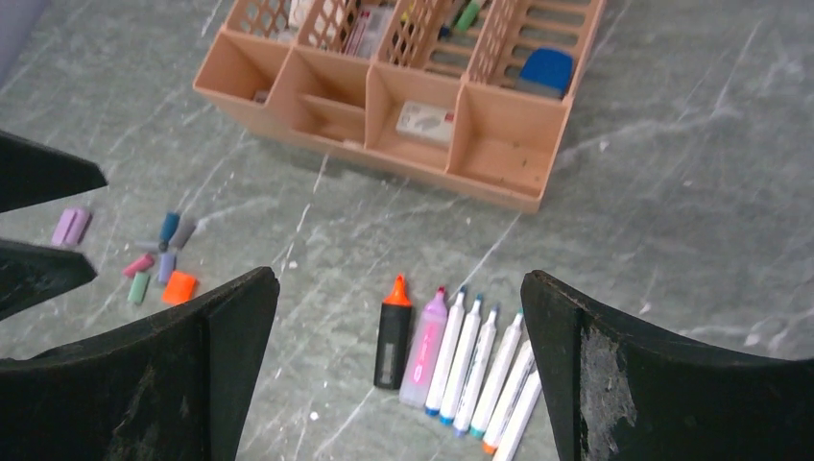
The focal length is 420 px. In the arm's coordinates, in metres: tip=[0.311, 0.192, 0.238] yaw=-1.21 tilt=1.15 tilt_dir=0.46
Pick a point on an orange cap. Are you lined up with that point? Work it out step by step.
Orange cap: at (396, 300)
Going straight down, the gripper lands at: (462, 317)
Offset right in the picture: about -0.056 m
Offset up in the picture: about 0.016 m
Picture right, in the arm's axes = (cos(yaw), sin(yaw)) = (cos(-1.21), sin(-1.21)) = (0.353, -0.936)
Picture up, in the arm's axes = (-sin(yaw), cos(yaw)) = (0.936, 0.353)
Move = offset right * picture right + offset up * picture up = -0.056 * (0.353, -0.936) + 0.016 * (0.936, 0.353) = (-0.005, 0.058) m
Target = tip + move = (0.311, 0.192) + (-0.005, 0.058) = (0.306, 0.250) m
Length of the move = sqrt((-0.005)^2 + 0.058^2) = 0.058 m
Lined up (within 0.02 m)? 0.058 >= 0.02, so no
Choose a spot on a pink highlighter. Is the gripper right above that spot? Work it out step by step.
Pink highlighter: at (425, 350)
Going straight down, the gripper lands at: (462, 317)
Offset right in the picture: about -0.030 m
Offset up in the picture: about -0.027 m
Picture right, in the arm's axes = (cos(yaw), sin(yaw)) = (cos(-1.21), sin(-1.21)) = (0.353, -0.936)
Picture up, in the arm's axes = (-sin(yaw), cos(yaw)) = (0.936, 0.353)
Move = offset right * picture right + offset up * picture up = -0.030 * (0.353, -0.936) + (-0.027) * (0.936, 0.353) = (-0.036, 0.019) m
Target = tip + move = (0.311, 0.192) + (-0.036, 0.019) = (0.275, 0.211) m
Length of the move = sqrt((-0.036)^2 + 0.019^2) = 0.041 m
Lined up (within 0.02 m)? 0.041 >= 0.02, so no
